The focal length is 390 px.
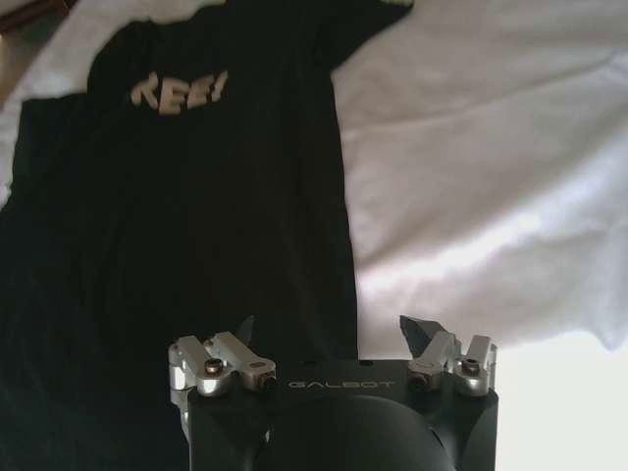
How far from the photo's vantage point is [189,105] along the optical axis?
18.27 inches

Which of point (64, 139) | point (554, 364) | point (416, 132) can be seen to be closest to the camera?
point (554, 364)

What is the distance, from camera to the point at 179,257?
0.35m

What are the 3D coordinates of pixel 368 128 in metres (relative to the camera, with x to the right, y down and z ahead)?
(0.054, -0.101, 0.347)

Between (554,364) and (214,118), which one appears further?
(214,118)

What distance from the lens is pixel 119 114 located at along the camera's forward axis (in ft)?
1.62

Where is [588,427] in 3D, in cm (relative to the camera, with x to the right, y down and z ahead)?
(15.8, 10.6, 21.6)

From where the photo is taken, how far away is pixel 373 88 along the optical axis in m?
0.37

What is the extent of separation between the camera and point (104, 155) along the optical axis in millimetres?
461

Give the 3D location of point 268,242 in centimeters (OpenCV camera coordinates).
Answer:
(-3.5, 0.3, 33.0)

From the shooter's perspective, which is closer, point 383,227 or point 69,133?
point 383,227

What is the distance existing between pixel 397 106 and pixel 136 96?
1.152 ft

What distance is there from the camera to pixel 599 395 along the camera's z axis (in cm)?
21.8

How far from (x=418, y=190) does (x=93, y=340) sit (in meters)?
0.32

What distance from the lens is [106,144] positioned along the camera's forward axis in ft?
1.54

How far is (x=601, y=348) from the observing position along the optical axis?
0.22 m

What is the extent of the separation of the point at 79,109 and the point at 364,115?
410 millimetres

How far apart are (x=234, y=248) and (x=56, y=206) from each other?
0.821ft

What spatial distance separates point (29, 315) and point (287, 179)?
0.977 ft

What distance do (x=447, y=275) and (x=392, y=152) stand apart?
117 mm

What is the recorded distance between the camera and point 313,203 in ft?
1.09

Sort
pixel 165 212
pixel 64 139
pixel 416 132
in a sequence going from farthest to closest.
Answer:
pixel 64 139 > pixel 165 212 > pixel 416 132

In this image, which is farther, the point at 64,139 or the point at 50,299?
the point at 64,139
